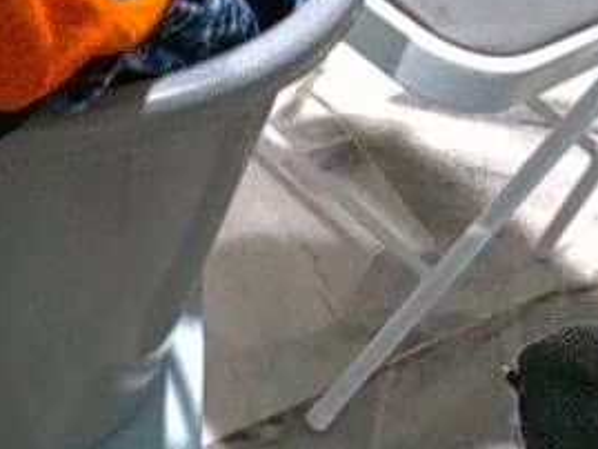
Pixel (x=94, y=401) closer than 70 centimeters to the lens?
Answer:
Yes
Give me the direct distance from pixel (x=487, y=307) to pixel (x=290, y=190). Answer in centimetres. Digits only.
Answer:
27.0
Pixel (x=290, y=190) vs pixel (x=136, y=283): how much deeper into the scene is the first, in centimetres? Digits only.
Answer:
73.0
